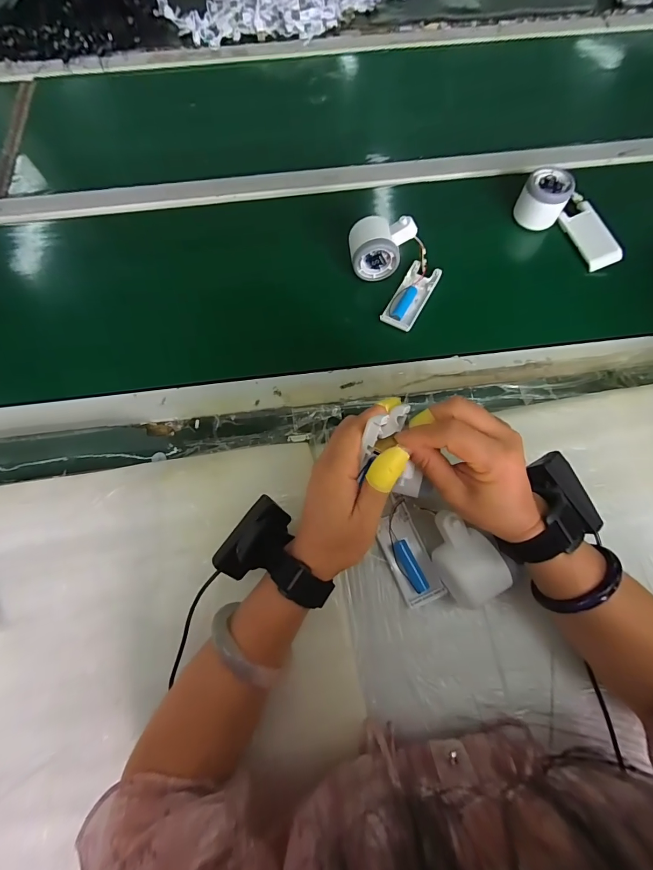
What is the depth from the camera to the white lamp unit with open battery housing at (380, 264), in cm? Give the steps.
Edges: (356, 222), (412, 326)
Actual span across the line of sight: about 14.6 cm
Apparent span = sqrt((412 - 356)^2 + (326 - 222)^2) = 118 px
Focal length: about 380 px
Depth = focal length * actual span / apparent span = 380 * 14.6 / 118 = 47.0 cm
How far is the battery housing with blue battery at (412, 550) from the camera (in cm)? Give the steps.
Edges: (391, 504), (435, 600)
Actual span across the line of sight: about 10.2 cm
Apparent span = sqrt((435 - 391)^2 + (600 - 504)^2) = 106 px
Depth = focal length * actual span / apparent span = 380 * 10.2 / 106 = 36.6 cm
